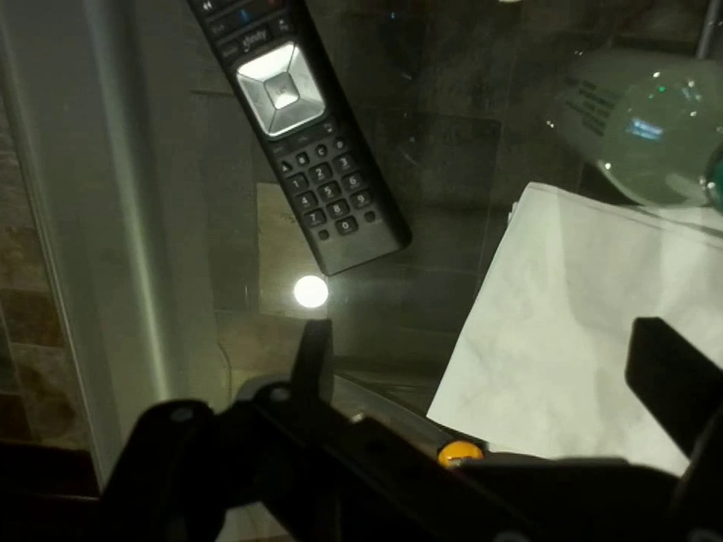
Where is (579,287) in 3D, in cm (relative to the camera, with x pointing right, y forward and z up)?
(12.0, 30.0, -0.9)

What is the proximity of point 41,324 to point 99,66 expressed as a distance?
1203mm

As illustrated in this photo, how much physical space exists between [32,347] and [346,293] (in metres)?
1.28

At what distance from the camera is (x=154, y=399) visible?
39.4 centimetres

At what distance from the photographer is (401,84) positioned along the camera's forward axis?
0.29 metres

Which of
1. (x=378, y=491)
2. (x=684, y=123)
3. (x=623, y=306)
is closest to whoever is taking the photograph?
(x=378, y=491)

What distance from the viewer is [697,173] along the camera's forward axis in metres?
0.17

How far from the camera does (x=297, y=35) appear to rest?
0.25m

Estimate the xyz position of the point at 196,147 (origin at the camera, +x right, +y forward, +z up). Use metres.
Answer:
(-0.095, 0.323, 0.071)

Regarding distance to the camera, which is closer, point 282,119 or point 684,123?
point 684,123

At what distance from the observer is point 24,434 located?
148.5 cm

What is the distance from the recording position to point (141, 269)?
1.167ft

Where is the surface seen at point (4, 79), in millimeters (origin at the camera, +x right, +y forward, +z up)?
(-191, 305, 103)

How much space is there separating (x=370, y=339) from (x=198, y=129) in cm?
16.4

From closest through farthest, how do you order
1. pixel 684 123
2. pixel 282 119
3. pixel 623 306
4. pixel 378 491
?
pixel 378 491
pixel 684 123
pixel 282 119
pixel 623 306

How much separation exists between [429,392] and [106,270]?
0.22 m

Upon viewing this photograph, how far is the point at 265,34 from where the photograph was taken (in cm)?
24.6

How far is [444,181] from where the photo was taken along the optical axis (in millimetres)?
305

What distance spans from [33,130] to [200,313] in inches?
5.57

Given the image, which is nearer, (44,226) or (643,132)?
(643,132)

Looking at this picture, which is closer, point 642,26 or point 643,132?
point 643,132

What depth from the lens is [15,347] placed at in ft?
4.44

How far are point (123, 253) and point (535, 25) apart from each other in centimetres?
27.1
